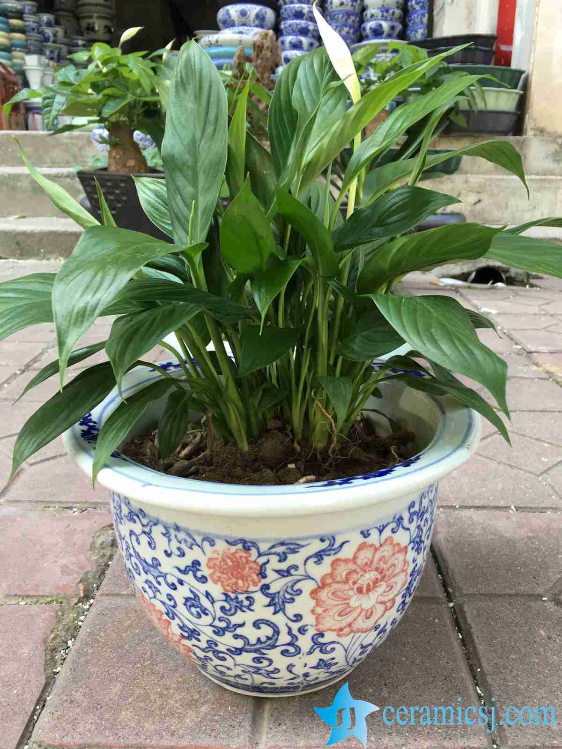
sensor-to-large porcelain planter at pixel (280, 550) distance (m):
0.86
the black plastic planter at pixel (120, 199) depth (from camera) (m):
1.88
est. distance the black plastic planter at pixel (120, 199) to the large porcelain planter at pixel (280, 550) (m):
1.18
